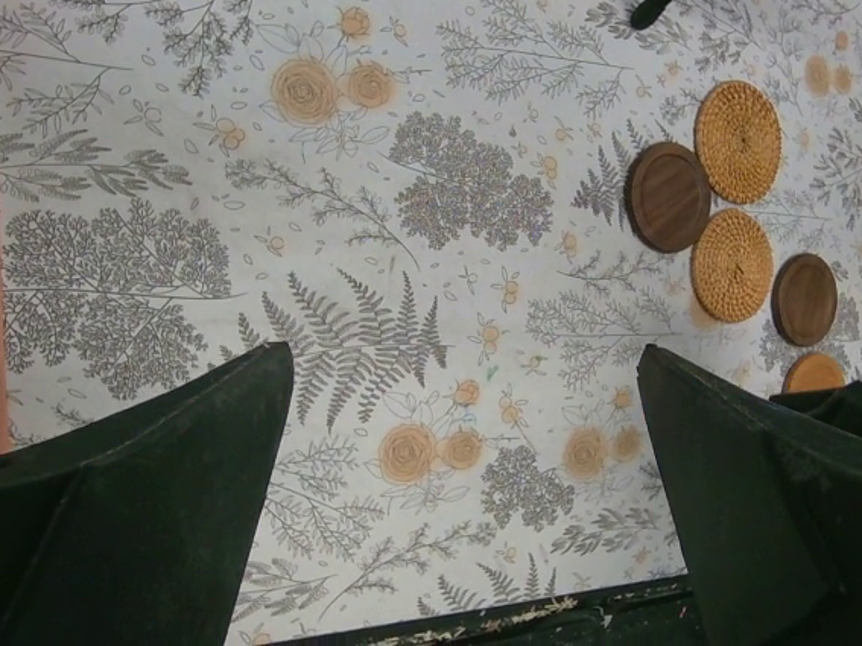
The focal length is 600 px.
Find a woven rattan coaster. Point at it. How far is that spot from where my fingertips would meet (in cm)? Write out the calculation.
Where the fingertips would meet: pixel (466, 358), depth: about 14.9 cm
Woven rattan coaster: pixel (738, 129), depth: about 51.9 cm
Forward = object depth - fingertip depth = 51.9 - 14.9 = 37.0 cm
Right of the fingertips: about 23.5 cm
Down from the fingertips: about -15.5 cm
Distance = sqrt(forward^2 + right^2 + down^2) = sqrt(37.0^2 + 23.5^2 + (-15.5)^2) = 46.5 cm
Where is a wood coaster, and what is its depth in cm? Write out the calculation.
Position in the image: (668, 198)
Edges: (668, 143), (668, 251)
Size in pixels = 251 - 143 = 108 px
Real size: about 8.7 cm
Distance from the camera = focal length * real size / size in pixels = 600 * 8.7 / 108 = 48.3 cm
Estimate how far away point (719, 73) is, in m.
0.514
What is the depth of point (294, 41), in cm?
35.4
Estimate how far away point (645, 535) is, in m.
0.491
